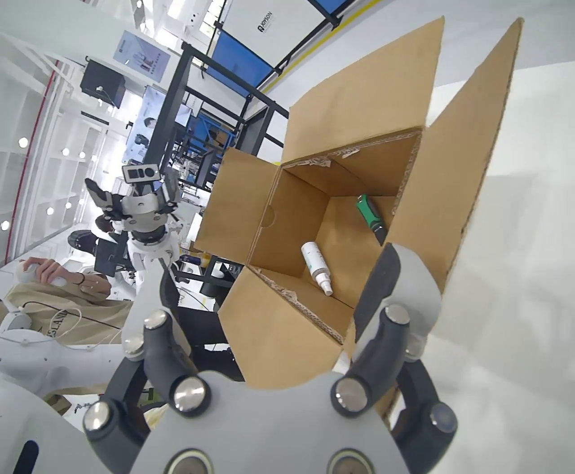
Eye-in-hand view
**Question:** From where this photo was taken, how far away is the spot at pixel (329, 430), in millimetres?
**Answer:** 53 mm from the camera.

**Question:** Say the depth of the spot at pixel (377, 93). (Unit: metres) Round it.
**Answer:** It's about 0.25 m away.

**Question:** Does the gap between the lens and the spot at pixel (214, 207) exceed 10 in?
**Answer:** yes

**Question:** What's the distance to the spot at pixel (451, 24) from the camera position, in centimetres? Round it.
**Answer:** Maybe 108 cm.

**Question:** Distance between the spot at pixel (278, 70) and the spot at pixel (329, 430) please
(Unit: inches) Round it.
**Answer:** 160 in or so.

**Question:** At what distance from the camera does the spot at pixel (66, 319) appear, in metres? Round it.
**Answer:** Approximately 0.69 m.

